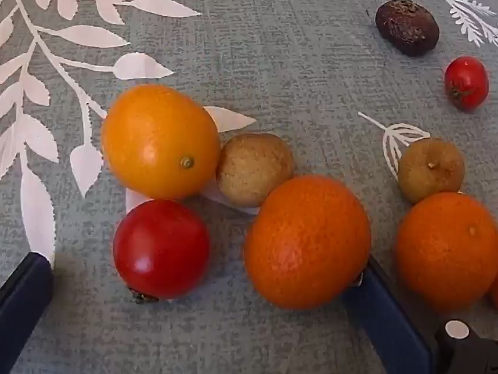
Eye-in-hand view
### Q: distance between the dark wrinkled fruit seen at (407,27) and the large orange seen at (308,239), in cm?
14.6 cm

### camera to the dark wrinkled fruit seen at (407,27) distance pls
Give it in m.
0.160 m

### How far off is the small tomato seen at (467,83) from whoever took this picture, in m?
0.136 m

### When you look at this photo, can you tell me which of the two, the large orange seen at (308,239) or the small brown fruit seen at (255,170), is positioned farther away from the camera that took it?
the small brown fruit

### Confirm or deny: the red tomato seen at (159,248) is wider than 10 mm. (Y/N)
Y

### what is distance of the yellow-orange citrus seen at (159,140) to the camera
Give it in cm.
10.2 cm

